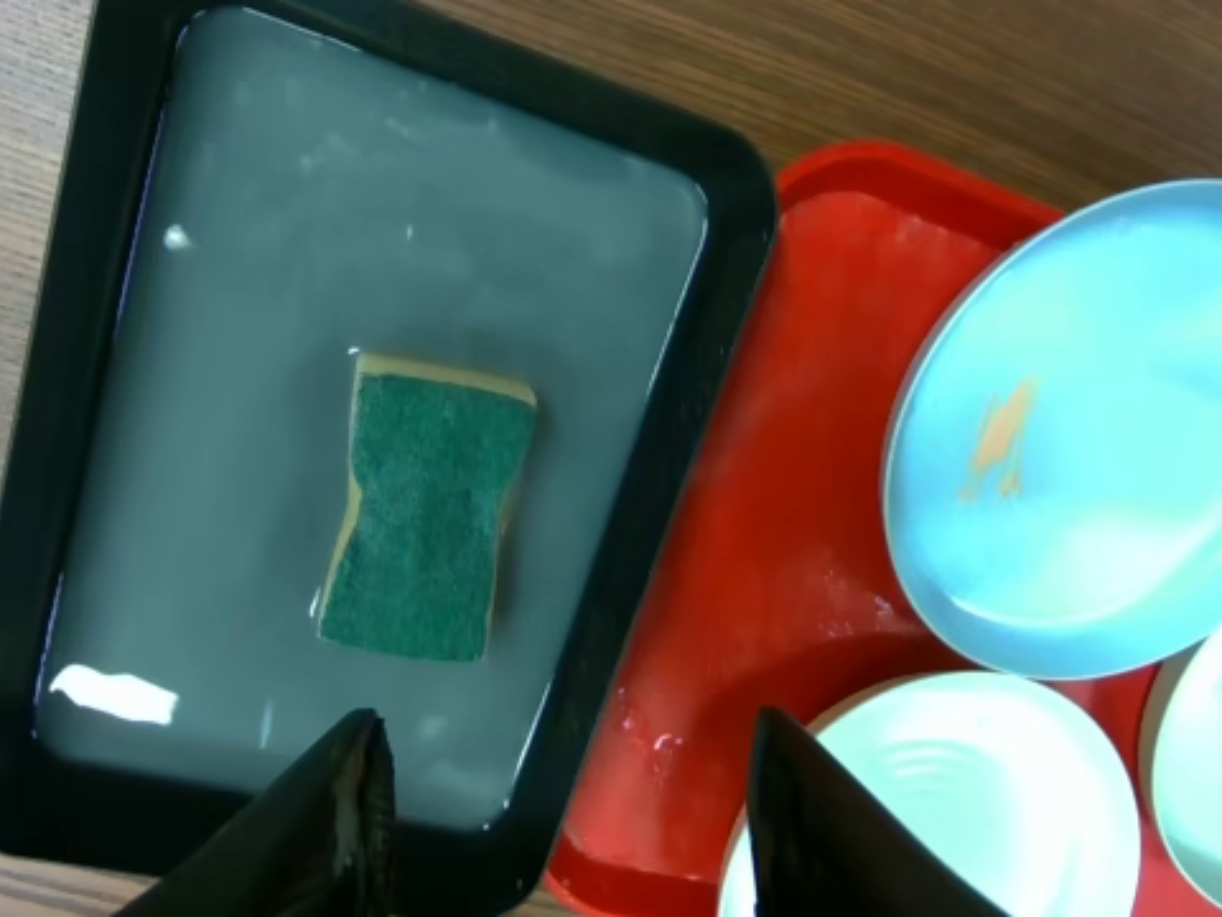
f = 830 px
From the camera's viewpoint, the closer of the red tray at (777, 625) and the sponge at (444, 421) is the sponge.
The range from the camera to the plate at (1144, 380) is 30.5 cm.
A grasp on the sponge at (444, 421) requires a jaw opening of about 4.9 cm.
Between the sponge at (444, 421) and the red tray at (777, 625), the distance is 15.3 cm.
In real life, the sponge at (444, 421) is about 9.3 cm long.
